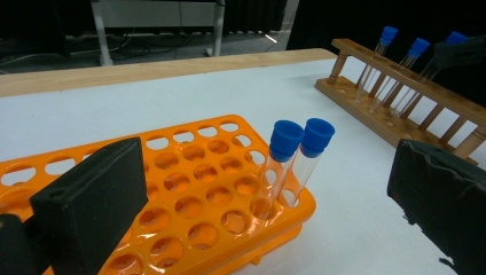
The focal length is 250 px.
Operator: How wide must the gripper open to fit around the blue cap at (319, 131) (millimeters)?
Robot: The blue cap at (319, 131) measures 13 mm across.
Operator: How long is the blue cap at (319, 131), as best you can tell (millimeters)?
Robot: Measured along its longest side, the blue cap at (319, 131) is about 23 mm.
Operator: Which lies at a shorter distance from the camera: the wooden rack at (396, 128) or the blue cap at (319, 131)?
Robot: Between the blue cap at (319, 131) and the wooden rack at (396, 128), the nearer to the camera turns out to be the blue cap.
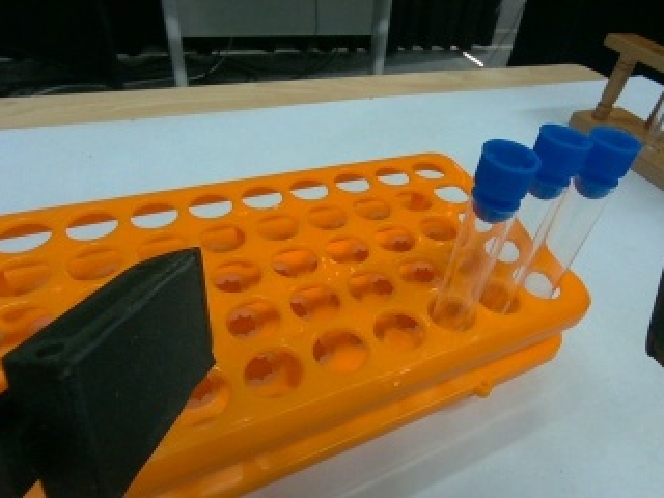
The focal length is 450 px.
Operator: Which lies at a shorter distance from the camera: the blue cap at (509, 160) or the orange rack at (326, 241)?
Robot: Between the orange rack at (326, 241) and the blue cap at (509, 160), the nearer to the camera turns out to be the blue cap.
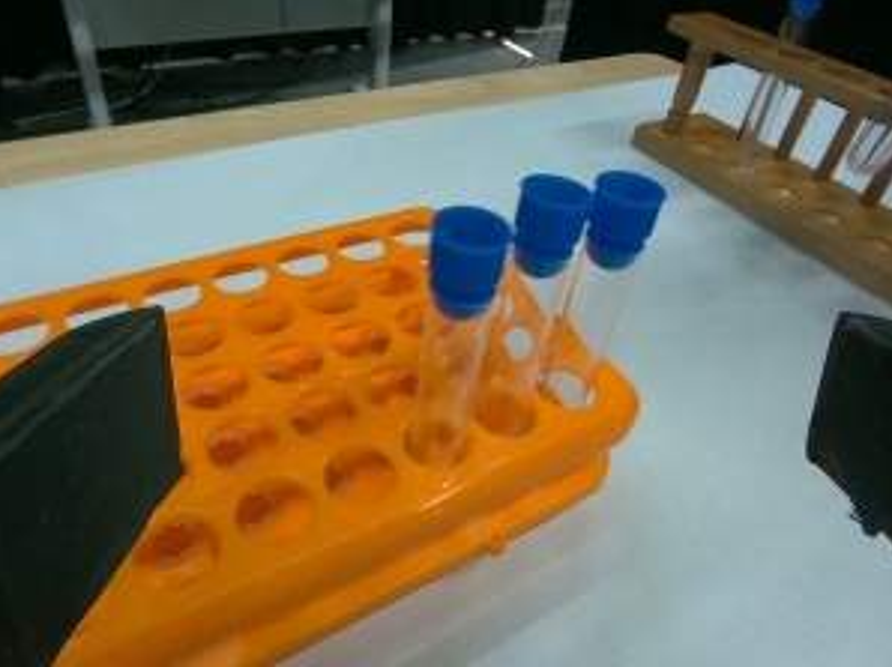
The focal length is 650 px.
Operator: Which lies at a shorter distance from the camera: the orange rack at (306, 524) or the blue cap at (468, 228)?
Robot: Between the blue cap at (468, 228) and the orange rack at (306, 524), the nearer to the camera turns out to be the blue cap.
